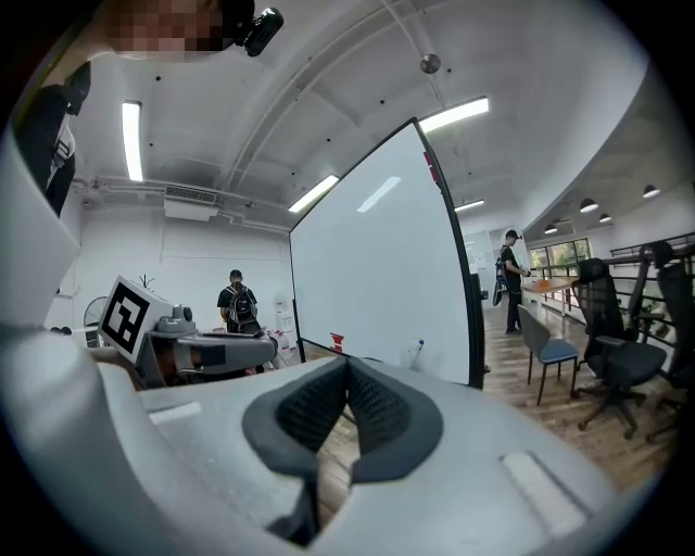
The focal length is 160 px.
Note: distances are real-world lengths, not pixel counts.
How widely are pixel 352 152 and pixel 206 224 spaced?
10.986ft

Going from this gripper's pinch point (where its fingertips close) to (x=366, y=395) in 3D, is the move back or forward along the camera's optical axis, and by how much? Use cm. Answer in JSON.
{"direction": "back", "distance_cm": 2.3}

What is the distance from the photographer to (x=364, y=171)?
0.64 metres

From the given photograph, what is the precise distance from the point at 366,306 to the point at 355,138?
304.8 centimetres

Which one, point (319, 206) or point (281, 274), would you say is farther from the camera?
point (281, 274)

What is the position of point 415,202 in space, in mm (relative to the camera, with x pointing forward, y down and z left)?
(480, -241, -214)

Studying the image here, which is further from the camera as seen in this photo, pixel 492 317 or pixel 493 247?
pixel 493 247

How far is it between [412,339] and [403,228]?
0.37m

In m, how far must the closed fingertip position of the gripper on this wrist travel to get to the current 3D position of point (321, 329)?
0.93

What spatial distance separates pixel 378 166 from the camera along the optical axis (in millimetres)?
580

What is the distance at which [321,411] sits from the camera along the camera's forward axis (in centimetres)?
7.8

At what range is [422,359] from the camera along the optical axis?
18.75 inches

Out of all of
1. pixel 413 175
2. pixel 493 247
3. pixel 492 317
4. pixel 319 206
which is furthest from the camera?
pixel 493 247

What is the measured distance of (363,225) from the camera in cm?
66.5

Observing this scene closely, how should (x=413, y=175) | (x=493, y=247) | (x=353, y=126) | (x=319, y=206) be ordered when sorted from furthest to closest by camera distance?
(x=493, y=247), (x=353, y=126), (x=319, y=206), (x=413, y=175)

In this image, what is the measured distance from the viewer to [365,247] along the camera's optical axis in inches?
26.04

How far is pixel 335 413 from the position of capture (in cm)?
8.8

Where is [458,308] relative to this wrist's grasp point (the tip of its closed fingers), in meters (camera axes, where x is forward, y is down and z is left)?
(0.288, 0.034, -0.307)

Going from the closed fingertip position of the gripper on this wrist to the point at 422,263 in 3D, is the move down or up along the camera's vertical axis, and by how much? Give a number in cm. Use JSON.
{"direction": "up", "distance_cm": 9.6}

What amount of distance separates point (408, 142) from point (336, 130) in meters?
2.59

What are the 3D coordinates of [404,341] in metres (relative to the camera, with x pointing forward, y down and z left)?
(0.532, 0.224, -0.193)

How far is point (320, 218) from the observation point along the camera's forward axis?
0.93 metres

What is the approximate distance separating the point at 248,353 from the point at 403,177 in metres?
0.63

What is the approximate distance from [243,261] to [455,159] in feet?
17.18

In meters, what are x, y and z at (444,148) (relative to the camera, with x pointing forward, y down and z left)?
(2.515, -2.614, -1.936)

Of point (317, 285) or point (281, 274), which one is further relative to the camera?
point (281, 274)

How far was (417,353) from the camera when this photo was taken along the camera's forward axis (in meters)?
0.49
